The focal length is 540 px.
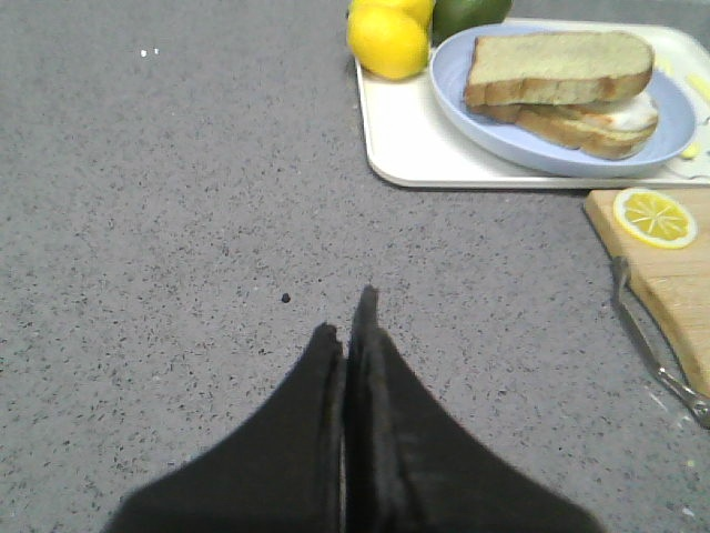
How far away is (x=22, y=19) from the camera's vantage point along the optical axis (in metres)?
0.544

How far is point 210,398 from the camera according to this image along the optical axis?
11.27 inches

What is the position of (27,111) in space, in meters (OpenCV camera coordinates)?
(-0.266, -0.105, 0.443)

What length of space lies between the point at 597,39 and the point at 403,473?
49.5cm

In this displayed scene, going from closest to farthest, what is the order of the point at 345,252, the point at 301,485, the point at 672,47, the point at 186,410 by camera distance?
1. the point at 301,485
2. the point at 186,410
3. the point at 345,252
4. the point at 672,47

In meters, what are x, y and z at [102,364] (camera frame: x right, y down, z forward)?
(-0.136, 0.066, 0.295)

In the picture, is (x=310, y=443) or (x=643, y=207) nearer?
(x=310, y=443)

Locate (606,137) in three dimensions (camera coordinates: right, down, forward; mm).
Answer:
(198, -83, 434)

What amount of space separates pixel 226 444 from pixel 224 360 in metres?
0.240

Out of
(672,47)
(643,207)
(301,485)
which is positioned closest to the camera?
(301,485)

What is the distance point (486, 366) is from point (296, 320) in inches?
4.46

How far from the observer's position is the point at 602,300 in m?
0.355

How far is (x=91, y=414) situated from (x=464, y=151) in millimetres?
328

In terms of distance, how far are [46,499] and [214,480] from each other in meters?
0.239

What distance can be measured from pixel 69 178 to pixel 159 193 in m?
0.066

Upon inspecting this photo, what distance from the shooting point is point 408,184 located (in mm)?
407

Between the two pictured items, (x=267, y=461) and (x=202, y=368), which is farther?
(x=202, y=368)

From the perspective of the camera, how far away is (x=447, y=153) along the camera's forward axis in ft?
1.474

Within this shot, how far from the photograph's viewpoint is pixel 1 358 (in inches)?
11.54

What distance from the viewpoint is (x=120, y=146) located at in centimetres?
42.3

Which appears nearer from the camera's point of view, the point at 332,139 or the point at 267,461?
the point at 267,461

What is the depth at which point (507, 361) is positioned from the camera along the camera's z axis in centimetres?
31.6

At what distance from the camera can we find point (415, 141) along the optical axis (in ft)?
1.503
